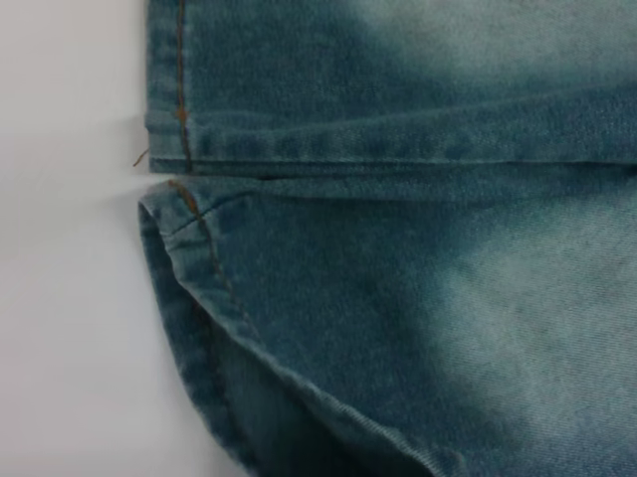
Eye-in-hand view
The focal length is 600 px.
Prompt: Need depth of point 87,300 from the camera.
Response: The camera is separated from point 87,300 by 22.9 centimeters.

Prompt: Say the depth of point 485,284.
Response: From where the picture was taken, point 485,284 is about 23.5 centimeters away.

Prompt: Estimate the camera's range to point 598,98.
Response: The distance from the camera to point 598,98 is 22.0 centimeters.

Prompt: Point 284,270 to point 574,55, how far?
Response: The Euclidean distance from point 284,270 to point 574,55 measures 14.9 centimeters.

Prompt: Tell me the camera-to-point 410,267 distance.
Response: The range from the camera to point 410,267 is 23.3 centimeters.

